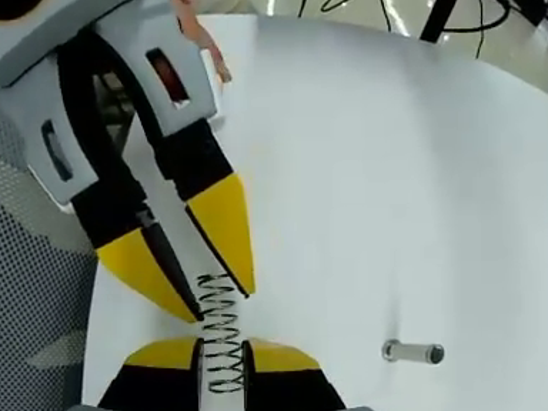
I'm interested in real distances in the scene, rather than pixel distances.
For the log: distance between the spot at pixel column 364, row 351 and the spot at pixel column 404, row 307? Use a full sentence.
A string stretched from the spot at pixel column 364, row 351 to the spot at pixel column 404, row 307 would measure 0.045 m.
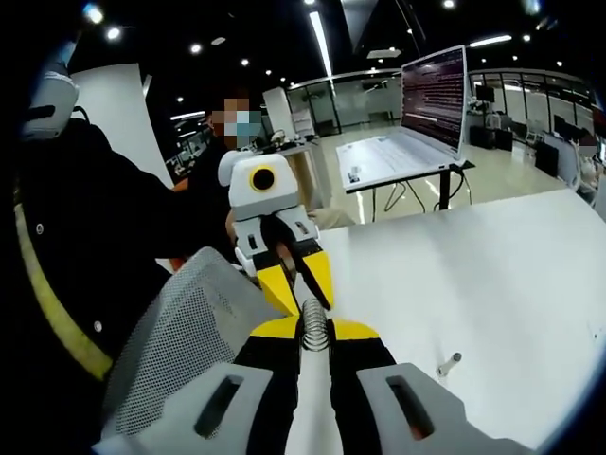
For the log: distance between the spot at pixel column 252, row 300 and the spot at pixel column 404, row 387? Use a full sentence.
A string stretched from the spot at pixel column 252, row 300 to the spot at pixel column 404, row 387 would measure 0.277 m.
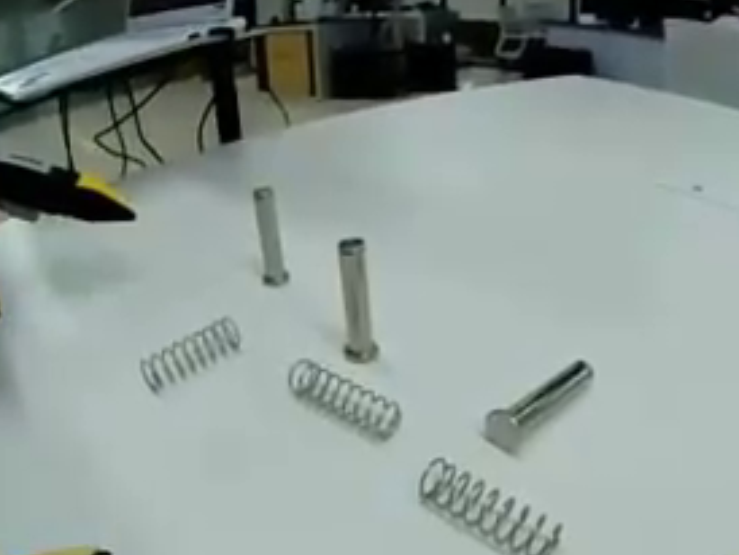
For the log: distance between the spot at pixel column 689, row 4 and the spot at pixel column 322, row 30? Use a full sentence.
A string stretched from the spot at pixel column 689, row 4 to the spot at pixel column 322, row 30 would measure 3.274 m.
